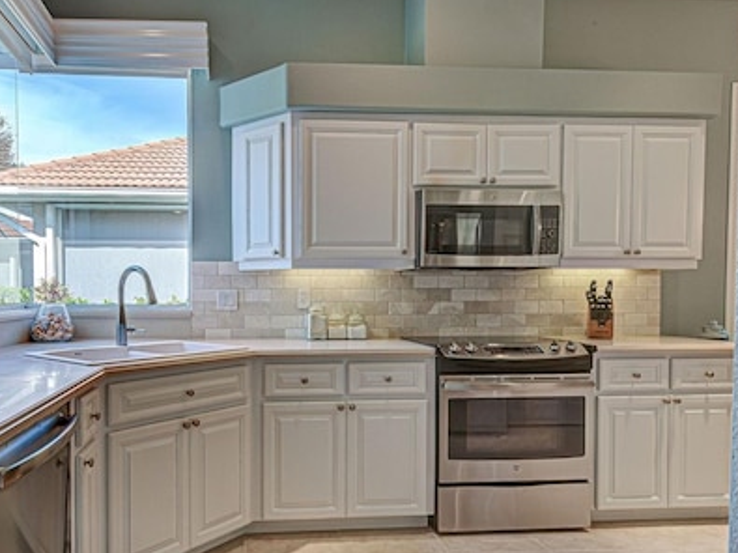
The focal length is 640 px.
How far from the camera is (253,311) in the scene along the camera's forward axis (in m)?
3.57

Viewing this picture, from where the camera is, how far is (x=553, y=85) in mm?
3462

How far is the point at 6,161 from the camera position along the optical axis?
303 centimetres

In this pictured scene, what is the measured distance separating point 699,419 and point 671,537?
60cm

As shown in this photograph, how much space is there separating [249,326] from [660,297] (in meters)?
2.47

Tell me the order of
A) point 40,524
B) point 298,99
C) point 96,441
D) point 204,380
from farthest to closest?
point 298,99 > point 204,380 > point 96,441 > point 40,524

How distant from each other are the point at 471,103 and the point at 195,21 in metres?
1.58

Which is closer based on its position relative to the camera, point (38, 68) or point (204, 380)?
point (204, 380)

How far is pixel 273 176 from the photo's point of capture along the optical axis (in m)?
3.27

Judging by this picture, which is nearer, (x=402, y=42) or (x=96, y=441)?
(x=96, y=441)

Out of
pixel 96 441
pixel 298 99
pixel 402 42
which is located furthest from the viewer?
pixel 402 42

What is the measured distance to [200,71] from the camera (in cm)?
356

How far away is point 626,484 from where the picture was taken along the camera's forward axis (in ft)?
11.0

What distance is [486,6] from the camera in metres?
3.59

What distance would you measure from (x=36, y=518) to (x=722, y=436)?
3.22m

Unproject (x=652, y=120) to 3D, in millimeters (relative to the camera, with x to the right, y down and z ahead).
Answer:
(1481, -815, 3627)

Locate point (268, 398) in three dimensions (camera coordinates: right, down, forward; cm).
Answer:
(-48, 58, 298)

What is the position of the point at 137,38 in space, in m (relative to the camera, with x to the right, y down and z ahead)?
(-1.24, -1.27, 3.39)

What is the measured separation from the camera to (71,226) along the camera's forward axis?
11.0ft

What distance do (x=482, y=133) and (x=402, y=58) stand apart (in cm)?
75

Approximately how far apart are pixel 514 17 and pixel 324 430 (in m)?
2.41

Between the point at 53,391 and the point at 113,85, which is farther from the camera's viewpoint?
the point at 113,85

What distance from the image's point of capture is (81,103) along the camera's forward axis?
134 inches
